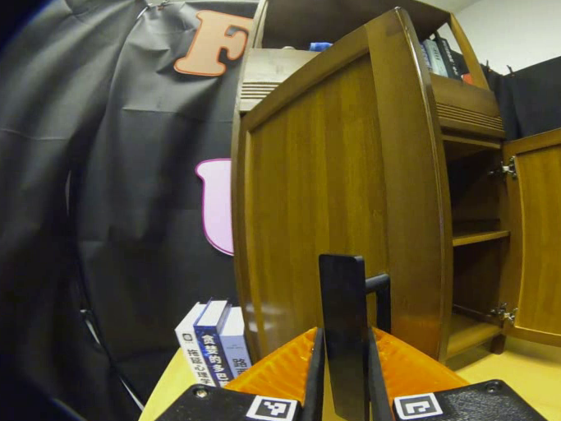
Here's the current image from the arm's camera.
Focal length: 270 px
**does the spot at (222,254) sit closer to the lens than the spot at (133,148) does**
no

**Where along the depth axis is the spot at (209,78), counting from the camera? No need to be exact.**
about 694 mm

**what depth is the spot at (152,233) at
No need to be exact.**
about 629 mm

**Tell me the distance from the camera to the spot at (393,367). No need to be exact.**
about 84 mm

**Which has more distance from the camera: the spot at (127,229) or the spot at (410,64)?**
the spot at (127,229)

